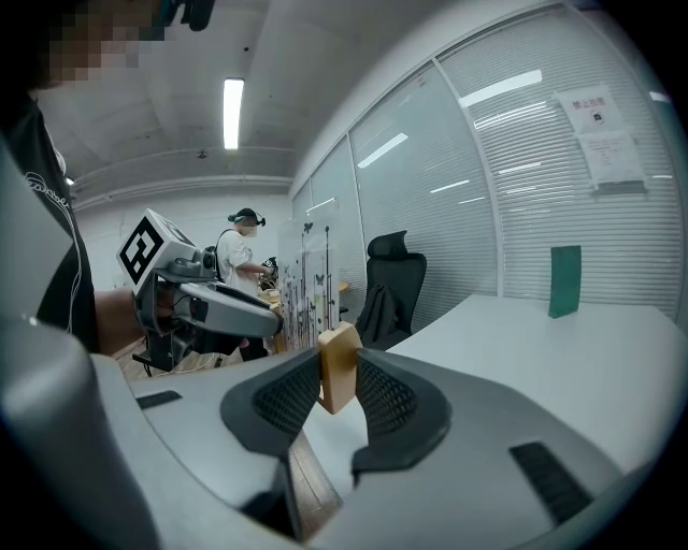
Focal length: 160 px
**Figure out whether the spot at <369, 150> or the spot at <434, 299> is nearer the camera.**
The spot at <434, 299>.

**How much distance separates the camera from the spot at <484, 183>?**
Close to 25.1 inches.

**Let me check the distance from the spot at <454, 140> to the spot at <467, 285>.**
They're about 34.7 inches apart.

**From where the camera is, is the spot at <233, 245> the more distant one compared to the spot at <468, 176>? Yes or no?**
yes

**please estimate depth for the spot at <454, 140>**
Estimated at 27.4 inches.

